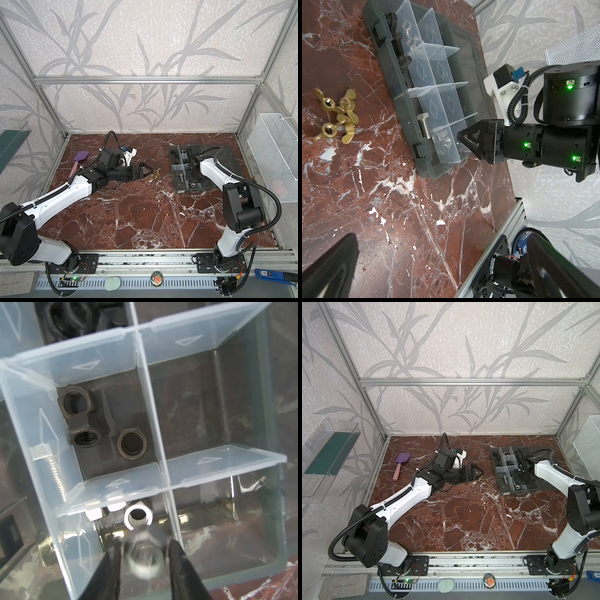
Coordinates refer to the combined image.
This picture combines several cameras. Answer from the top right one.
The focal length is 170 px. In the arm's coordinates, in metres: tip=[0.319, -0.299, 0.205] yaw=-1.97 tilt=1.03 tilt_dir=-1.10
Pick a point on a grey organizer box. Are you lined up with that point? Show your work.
Grey organizer box: at (426, 170)
Where the gripper would land if lowered vertically: (335, 216)
Offset right in the image: about 0.123 m
Offset up in the image: about 0.065 m
Image right, in the arm's axes = (cos(yaw), sin(yaw)) = (cos(-1.97), sin(-1.97)) = (-0.389, -0.921)
Image up, in the arm's axes = (-sin(yaw), cos(yaw)) = (0.921, -0.389)
Move = offset right * image right + offset up * image up = 0.123 * (-0.389, -0.921) + 0.065 * (0.921, -0.389) = (0.012, -0.139) m
New position = tip + move = (0.319, -0.299) + (0.012, -0.139) = (0.331, -0.438) m
Length of the move = sqrt(0.012^2 + (-0.139)^2) = 0.140 m
Lined up (within 0.02 m)? 0.140 >= 0.02, so no
